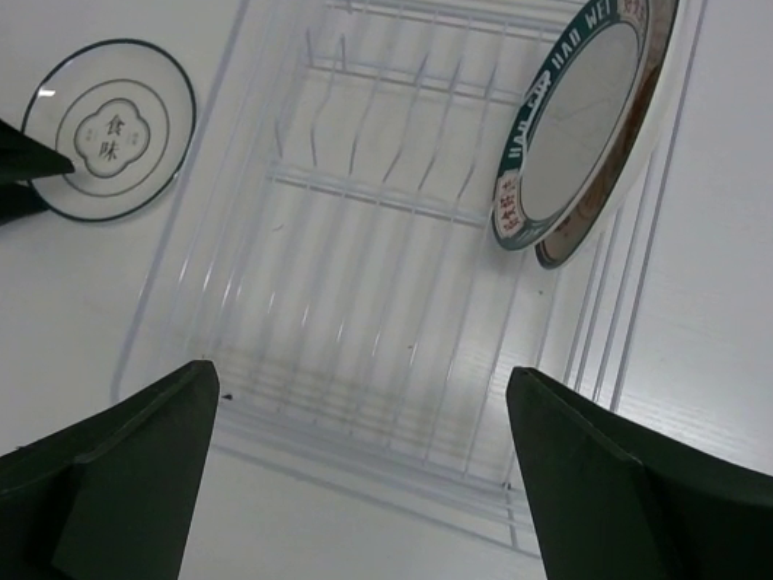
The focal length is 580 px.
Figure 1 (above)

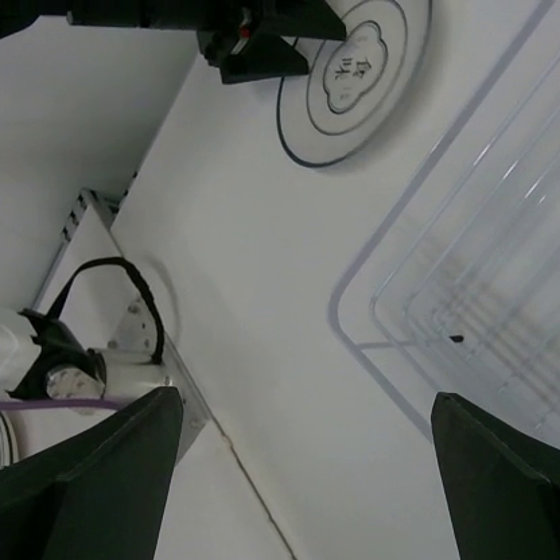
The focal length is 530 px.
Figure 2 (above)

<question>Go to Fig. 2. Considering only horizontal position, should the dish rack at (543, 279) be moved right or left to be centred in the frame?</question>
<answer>left</answer>
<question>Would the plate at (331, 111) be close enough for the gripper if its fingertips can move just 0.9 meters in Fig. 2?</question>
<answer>Yep.</answer>
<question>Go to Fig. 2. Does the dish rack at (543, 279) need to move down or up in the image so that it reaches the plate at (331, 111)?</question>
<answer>up</answer>
